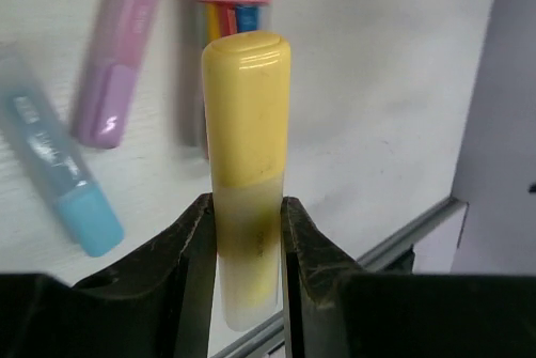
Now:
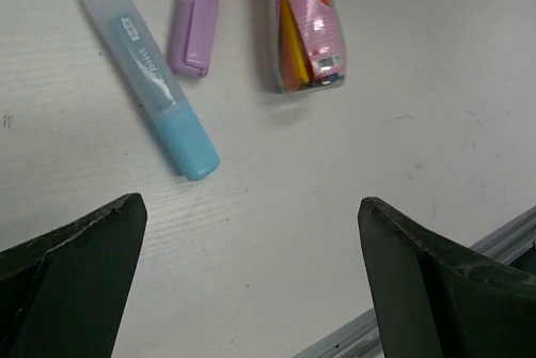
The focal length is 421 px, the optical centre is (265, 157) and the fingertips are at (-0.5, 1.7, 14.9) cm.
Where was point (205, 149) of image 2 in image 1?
[108, 227]
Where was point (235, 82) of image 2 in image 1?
[151, 140]
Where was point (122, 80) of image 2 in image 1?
[15, 155]
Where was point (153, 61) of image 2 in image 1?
[54, 143]
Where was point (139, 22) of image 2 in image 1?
[39, 99]
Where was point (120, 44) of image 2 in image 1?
[14, 124]
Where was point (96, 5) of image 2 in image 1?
out of view
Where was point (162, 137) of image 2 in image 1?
[61, 217]
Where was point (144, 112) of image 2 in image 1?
[41, 189]
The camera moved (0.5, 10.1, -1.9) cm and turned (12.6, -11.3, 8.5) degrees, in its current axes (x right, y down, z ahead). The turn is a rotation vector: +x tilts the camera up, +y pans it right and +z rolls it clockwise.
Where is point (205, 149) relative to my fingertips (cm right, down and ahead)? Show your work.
In image 1: (108, 227)
Lens distortion: small
Without the rotation = (108, 227) rotated by (-12.6, 11.3, -8.5) degrees = (209, 338)
Shift in y = 338 - 149 = 189 px
Pixels from centre = 338 - 157 = 181 px
Depth = (focal length * move down - pixels from centre * move ahead) / shift = (421 * 10.1 - 181 * (-1.9)) / 189 = (4252.1 - (-343.9)) / 189 = 4596 / 189 = 24.3 cm
Right of the camera = (x - centre x) * depth / focal length = (205 - 265) * 24.3 / 421 = -3.5 cm
Down from the camera = (y - centre y) * depth / focal length = (149 - 157) * 24.3 / 421 = -0.5 cm
Offset = (right, down, depth) - fingertips = (-3.5, -0.5, 24.3) - (-0.5, 1.7, 14.9) = (-3.0, -2.2, 9.4) cm
Between the fingers? no
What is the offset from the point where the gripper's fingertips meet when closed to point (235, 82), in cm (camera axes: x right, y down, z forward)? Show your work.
In image 1: (151, 140)
Lens distortion: small
Without the rotation = (151, 140) rotated by (-12.6, 11.3, -8.5) degrees = (241, 243)
Shift in y = 243 - 82 = 161 px
Pixels from centre = 243 - 157 = 86 px
Depth = (focal length * move down - pixels from centre * move ahead) / shift = (421 * 10.1 - 86 * (-1.9)) / 161 = (4252.1 - (-163.4)) / 161 = 4415.5 / 161 = 27.4 cm
Right of the camera = (x - centre x) * depth / focal length = (235 - 265) * 27.4 / 421 = -2.0 cm
Down from the camera = (y - centre y) * depth / focal length = (82 - 157) * 27.4 / 421 = -4.9 cm
Offset = (right, down, depth) - fingertips = (-2.0, -4.9, 27.4) - (-0.5, 1.7, 14.9) = (-1.5, -6.6, 12.5) cm
Between the fingers? no
